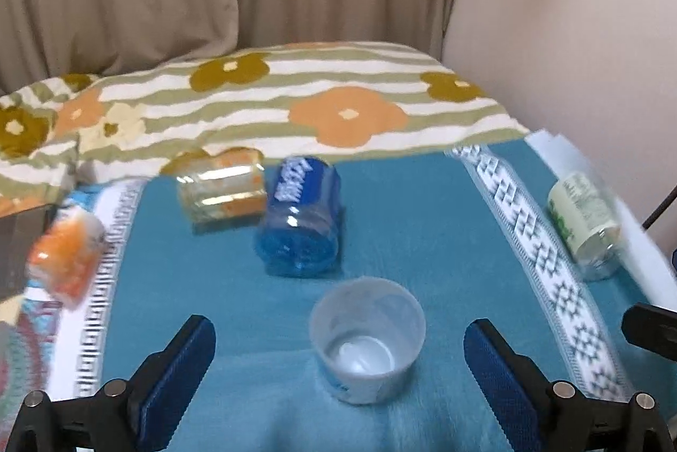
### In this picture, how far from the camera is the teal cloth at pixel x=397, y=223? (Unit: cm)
31.8 cm.

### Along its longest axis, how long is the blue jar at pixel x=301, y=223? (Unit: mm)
Around 100 mm, longest side.

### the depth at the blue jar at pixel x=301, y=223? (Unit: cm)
Depth: 23.6 cm.

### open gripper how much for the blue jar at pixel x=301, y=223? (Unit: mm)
Somewhere near 62 mm.

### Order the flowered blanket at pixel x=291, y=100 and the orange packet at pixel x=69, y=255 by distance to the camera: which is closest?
That's the orange packet.

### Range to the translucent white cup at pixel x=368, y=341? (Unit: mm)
231 mm, roughly.

